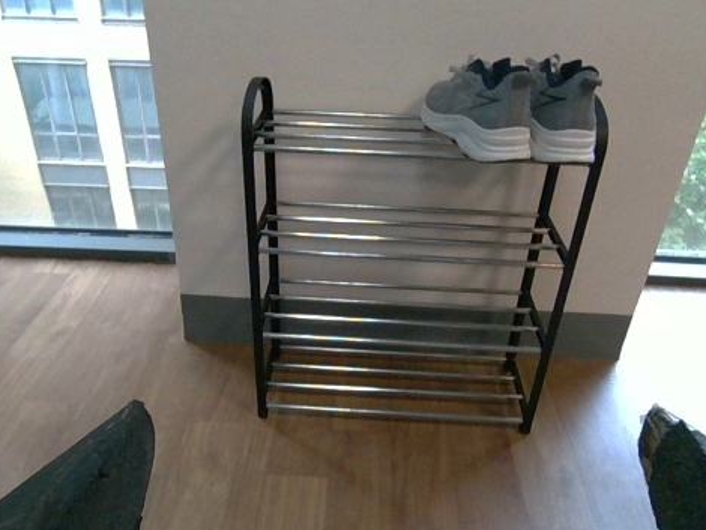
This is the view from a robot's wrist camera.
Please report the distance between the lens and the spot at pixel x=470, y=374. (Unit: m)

1.050 meters

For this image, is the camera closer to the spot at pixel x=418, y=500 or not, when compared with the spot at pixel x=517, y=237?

Yep

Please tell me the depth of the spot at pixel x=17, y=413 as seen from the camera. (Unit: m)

0.985 meters

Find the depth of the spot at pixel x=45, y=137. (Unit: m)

1.478 meters

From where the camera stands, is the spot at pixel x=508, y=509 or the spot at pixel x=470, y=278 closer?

The spot at pixel x=508, y=509

